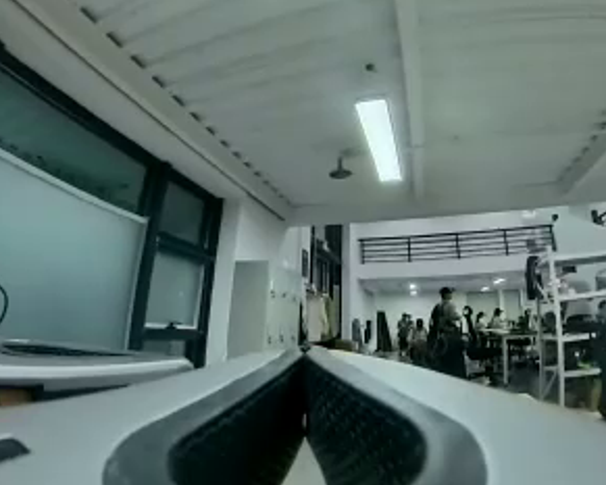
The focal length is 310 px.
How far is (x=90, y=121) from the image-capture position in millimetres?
2040

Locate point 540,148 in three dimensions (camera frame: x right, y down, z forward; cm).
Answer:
(236.4, -86.5, 259.4)

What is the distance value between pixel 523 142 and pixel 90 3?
11.883 feet

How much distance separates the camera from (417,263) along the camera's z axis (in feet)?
21.264

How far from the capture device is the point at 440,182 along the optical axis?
349.1 cm

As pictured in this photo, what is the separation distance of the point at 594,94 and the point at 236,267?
140.90 inches

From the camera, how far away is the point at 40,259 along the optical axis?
1.778 meters

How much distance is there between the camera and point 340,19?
4.902ft

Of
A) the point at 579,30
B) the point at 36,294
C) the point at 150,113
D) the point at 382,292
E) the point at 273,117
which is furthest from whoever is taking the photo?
the point at 382,292

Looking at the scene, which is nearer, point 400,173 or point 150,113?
point 150,113

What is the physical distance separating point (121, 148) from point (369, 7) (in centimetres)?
217.8

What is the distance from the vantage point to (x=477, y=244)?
245.33 inches

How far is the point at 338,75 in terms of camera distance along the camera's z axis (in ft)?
6.406

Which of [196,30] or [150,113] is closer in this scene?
[196,30]

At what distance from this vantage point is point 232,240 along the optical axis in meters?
3.316

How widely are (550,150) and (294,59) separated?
106.35 inches

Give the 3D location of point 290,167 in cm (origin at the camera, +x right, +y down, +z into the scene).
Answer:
(-13.8, -81.1, 335.4)
